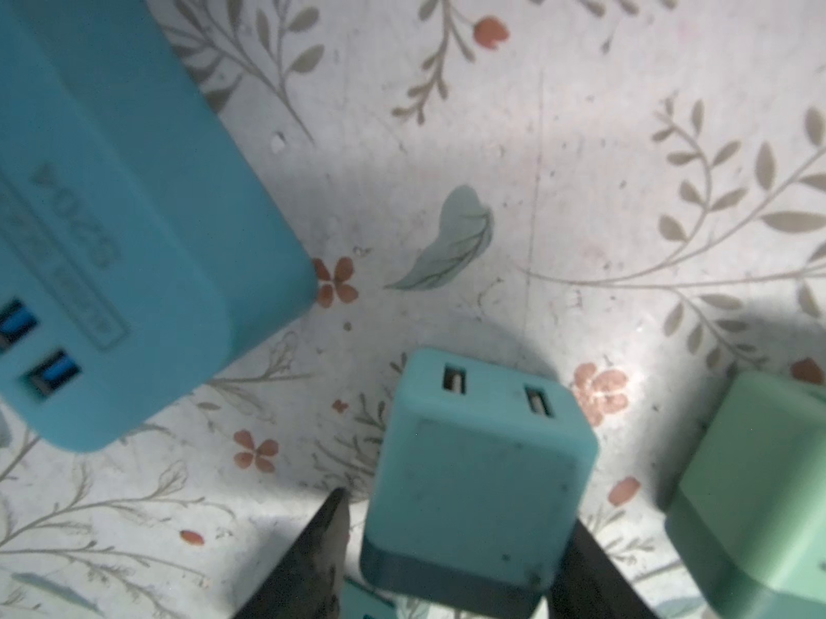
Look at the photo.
The teal power strip is on the left or the right of the end effector?
Options: right | left

left

side-to-side offset of the blue plug at [476, 471] from fingertips
Use centimetres.

0.7 cm to the right

Identify whether the green plug at [814, 503] is left or right of the gripper in the image.
Options: left | right

right

To get the blue plug at [476, 471] straight ahead of the gripper, up or down in its camera view?
Options: down | up

up

